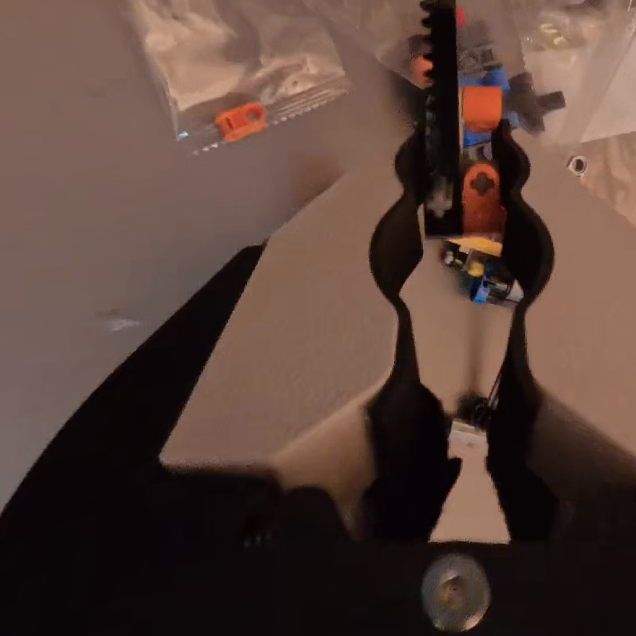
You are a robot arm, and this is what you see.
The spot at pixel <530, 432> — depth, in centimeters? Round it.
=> roughly 7 centimeters
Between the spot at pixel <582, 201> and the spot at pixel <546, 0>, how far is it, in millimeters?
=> roughly 167 millimeters
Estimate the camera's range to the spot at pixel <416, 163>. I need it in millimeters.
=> roughly 114 millimeters
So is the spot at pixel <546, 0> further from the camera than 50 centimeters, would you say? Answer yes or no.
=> no
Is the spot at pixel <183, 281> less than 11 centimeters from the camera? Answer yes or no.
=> no
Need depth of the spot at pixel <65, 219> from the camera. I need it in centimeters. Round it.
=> roughly 19 centimeters
